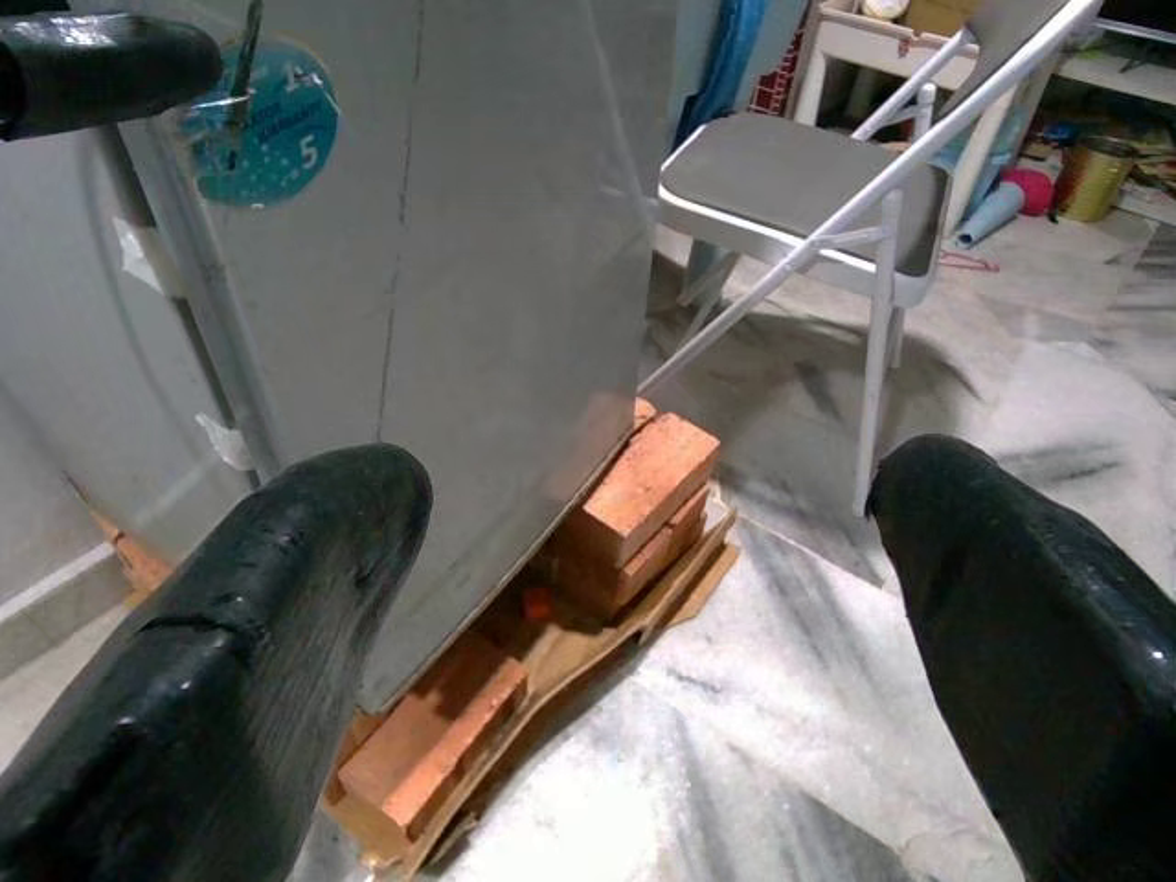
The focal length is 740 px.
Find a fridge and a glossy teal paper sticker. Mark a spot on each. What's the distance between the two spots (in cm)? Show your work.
Fridge: pixel (498, 274), depth ≈ 51.4 cm
Glossy teal paper sticker: pixel (272, 124), depth ≈ 31.8 cm
Offset across the image ≈ 7.8 cm
Depth offset = 51.4 - 31.8 = 19.6 cm
Straight-line distance = sqrt(offset across the image^2 + depth offset^2) = sqrt(7.8^2 + 19.6^2) = 21.1 cm
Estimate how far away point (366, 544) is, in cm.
8.0
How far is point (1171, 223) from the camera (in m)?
1.785
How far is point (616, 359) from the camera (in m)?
0.775
